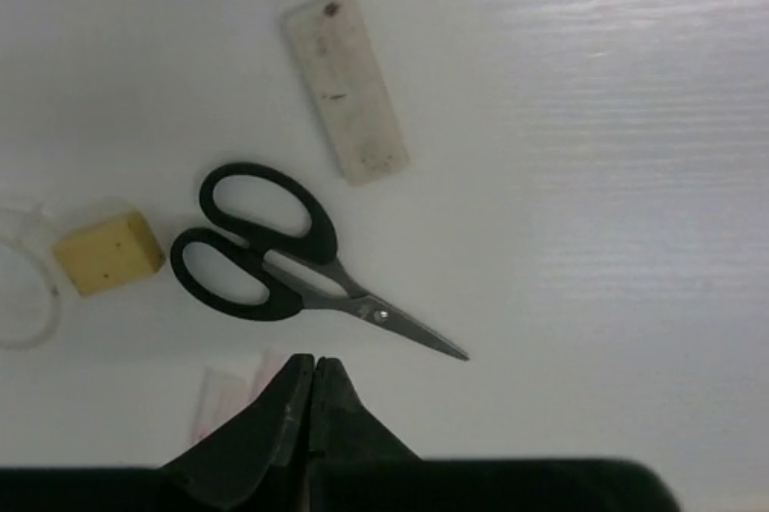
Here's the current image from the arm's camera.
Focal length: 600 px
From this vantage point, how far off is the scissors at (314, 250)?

0.210 m.

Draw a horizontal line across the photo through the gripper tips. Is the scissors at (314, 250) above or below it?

Above.

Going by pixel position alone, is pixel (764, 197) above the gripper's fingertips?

Yes.

